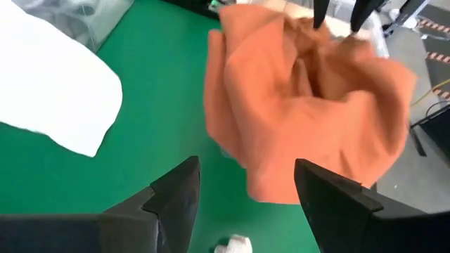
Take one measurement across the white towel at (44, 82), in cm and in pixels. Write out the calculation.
Real size ~ 14.2 cm
Edge pixels: (19, 127), (70, 38)
Size in the image = sqrt((70 - 19)**2 + (127 - 38)**2) = 103 px
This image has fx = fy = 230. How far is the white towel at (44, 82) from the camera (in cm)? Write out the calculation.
Distance = focal length * real size / size in the image = 230 * 14.2 / 103 = 31.7 cm
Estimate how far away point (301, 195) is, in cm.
9.8
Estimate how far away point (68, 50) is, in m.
0.30
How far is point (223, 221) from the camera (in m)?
0.30
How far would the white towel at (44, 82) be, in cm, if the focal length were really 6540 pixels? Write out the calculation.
Distance = focal length * real size / size in the image = 6540 * 14.2 / 103 = 901.6 cm
